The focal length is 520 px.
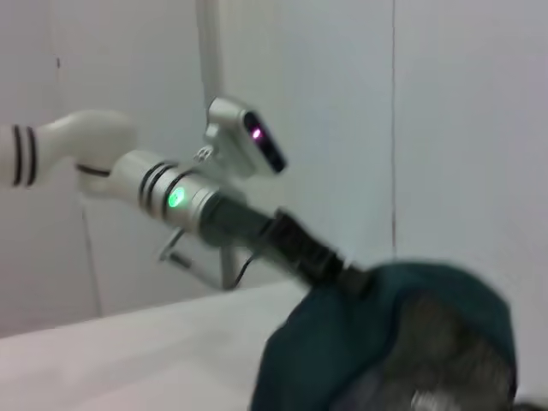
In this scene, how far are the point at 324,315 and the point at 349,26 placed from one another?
499 mm

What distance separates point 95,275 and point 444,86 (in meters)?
1.112

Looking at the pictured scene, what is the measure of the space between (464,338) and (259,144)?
0.967 feet

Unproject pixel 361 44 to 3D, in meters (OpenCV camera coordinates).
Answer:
(0.112, -0.221, 0.708)

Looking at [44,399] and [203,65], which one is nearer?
[44,399]

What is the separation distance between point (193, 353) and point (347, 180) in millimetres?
341

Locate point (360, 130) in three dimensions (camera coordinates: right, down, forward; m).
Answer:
(0.116, -0.110, 0.742)

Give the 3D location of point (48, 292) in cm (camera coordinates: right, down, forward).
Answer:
(-62.1, 22.9, 140.6)

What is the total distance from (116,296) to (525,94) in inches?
47.95

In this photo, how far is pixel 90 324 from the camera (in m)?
0.821

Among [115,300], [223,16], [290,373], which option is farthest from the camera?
[115,300]

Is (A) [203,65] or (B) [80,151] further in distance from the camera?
(A) [203,65]

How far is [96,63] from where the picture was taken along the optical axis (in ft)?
4.074

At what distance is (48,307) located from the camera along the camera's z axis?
1417 millimetres

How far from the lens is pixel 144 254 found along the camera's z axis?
1415mm

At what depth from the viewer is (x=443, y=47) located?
57.9 centimetres

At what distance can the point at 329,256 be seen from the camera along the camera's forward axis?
0.395m

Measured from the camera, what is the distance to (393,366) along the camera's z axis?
1.061ft

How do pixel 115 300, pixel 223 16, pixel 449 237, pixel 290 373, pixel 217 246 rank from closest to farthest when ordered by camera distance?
1. pixel 290 373
2. pixel 217 246
3. pixel 449 237
4. pixel 223 16
5. pixel 115 300

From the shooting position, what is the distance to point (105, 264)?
141.0 cm

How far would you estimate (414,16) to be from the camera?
61.1cm

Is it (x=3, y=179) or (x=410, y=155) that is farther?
(x=410, y=155)

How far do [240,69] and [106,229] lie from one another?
589mm
